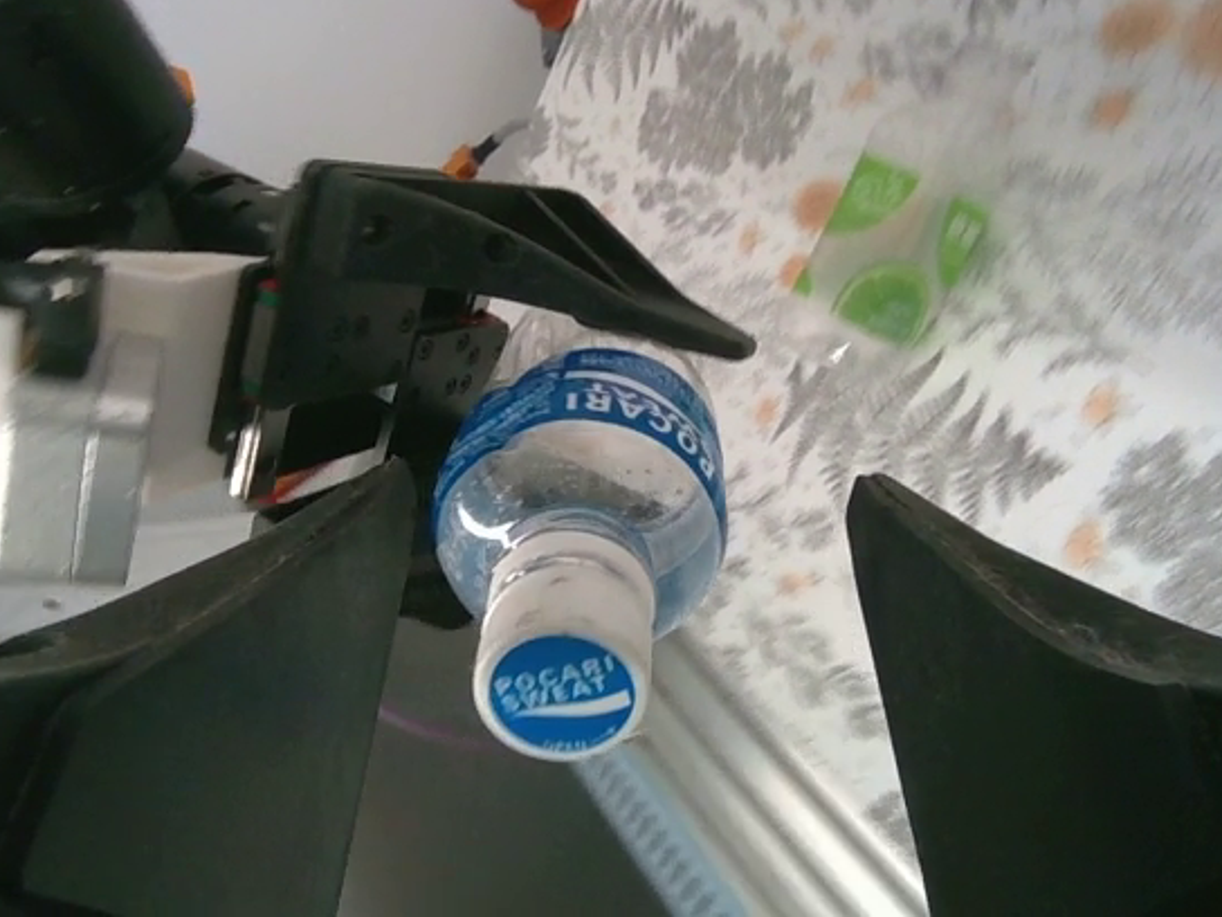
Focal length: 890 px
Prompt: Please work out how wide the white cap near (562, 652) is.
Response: My estimate is 0.029 m.

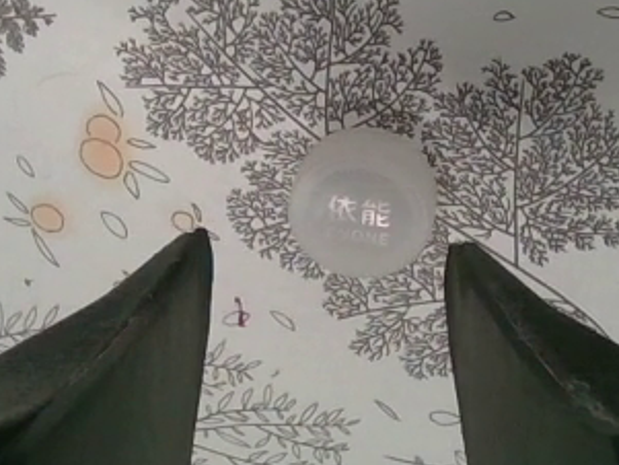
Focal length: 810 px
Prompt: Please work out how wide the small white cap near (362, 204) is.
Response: My estimate is 0.031 m.

